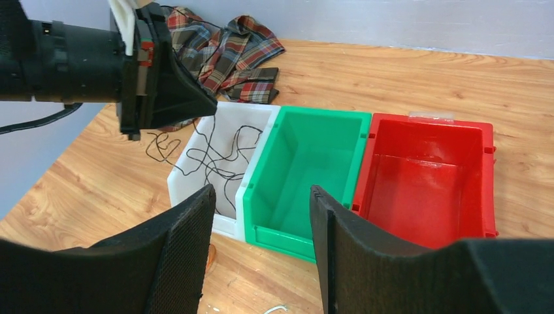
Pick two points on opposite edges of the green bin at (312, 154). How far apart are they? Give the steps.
Real span ≈ 18.3 cm
Opposite edges: (281, 252), (324, 109)
Span in the image = √((324 - 281)² + (252 - 109)²) = 149 px
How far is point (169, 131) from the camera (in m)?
0.550
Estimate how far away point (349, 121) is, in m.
0.349
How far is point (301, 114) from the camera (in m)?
0.372
